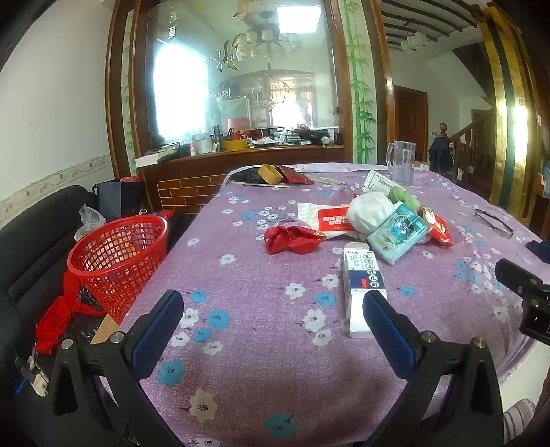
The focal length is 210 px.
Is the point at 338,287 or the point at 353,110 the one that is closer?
the point at 338,287

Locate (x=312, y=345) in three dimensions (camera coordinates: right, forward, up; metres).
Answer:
(0.033, 0.160, -0.100)

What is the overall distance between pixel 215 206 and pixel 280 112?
2.772 ft

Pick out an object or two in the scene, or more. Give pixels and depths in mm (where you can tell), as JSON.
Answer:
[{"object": "red mesh basket", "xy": [117, 258]}, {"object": "white-and-blue medicine box", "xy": [360, 285], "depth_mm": 176}, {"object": "purple flowered cloth", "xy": [261, 274], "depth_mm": 256}, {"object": "glass-paneled wooden partition", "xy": [240, 86]}]

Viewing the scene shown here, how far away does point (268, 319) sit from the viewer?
0.627 ft

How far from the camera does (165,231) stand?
30.5 centimetres

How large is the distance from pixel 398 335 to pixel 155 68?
5.676 feet

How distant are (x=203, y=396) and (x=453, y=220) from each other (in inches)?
21.21

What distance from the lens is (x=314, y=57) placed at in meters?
0.888

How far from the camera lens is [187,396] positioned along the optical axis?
0.370ft

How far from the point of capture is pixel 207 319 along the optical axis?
191mm

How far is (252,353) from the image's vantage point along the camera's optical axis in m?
0.156

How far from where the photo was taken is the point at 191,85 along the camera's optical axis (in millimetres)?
1024

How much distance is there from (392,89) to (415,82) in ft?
14.224

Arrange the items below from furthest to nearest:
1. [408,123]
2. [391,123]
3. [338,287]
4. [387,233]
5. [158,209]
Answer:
[408,123]
[158,209]
[391,123]
[387,233]
[338,287]

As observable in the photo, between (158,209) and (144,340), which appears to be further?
(158,209)

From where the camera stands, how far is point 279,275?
0.832 feet

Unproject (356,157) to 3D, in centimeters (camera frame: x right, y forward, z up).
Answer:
(49.0, 113.2, 42.4)
